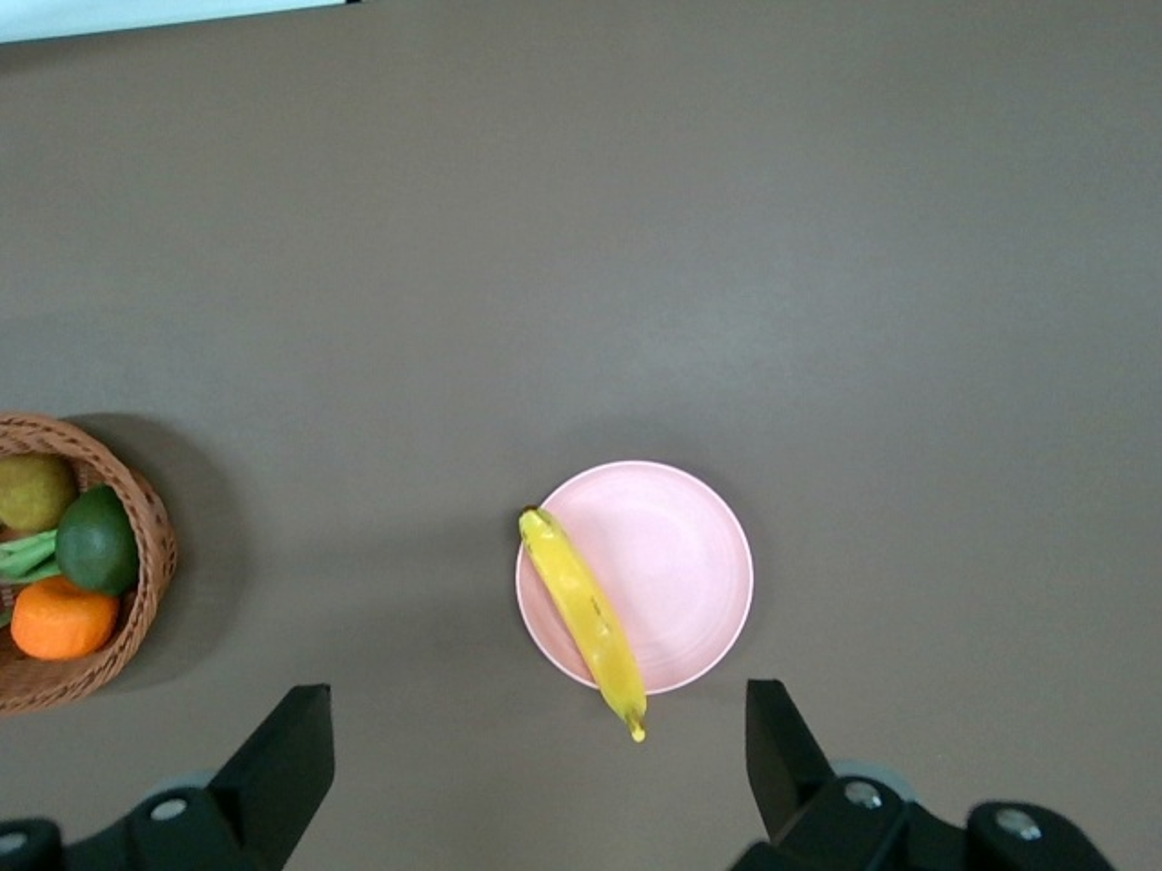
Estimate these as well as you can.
Query: What is the maximum extent of the banana? Give it in centimetres. A rough figure will do. Leave out the unit.
Result: 18
Query: How wide does the hand have to open to take the banana? Give it in centimetres. A rough figure will do. Leave out the unit.
Result: 4
Query: I want to know how far the banana is from the camera. Give it in centimetres. A rough figure will do. Leave out the unit.
Result: 56
